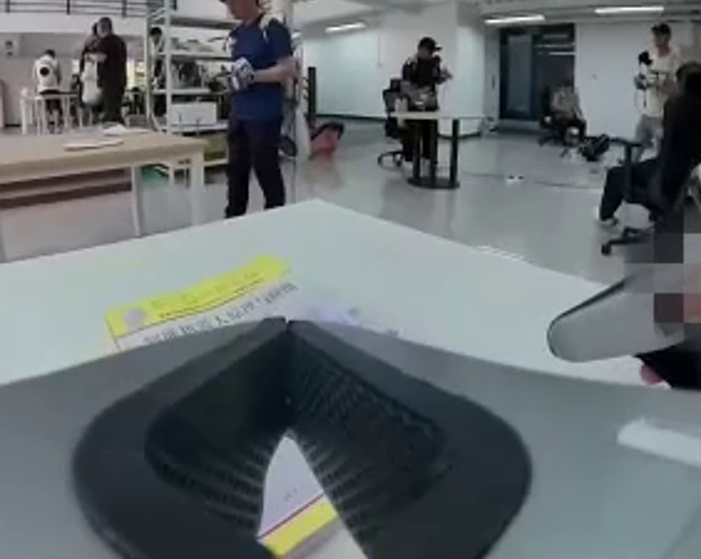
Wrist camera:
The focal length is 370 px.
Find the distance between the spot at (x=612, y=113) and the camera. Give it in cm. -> It's roughly 580.2 cm from the lens.
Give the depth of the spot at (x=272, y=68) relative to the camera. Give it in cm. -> Roughly 171.3 cm.
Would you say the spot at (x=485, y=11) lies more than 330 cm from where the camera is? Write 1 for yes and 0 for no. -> 1
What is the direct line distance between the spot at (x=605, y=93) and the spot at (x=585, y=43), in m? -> Roughly 0.951 m.
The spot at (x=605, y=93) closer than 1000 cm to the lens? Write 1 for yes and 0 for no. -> 1
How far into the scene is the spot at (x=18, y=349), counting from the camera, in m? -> 0.276 m or so.
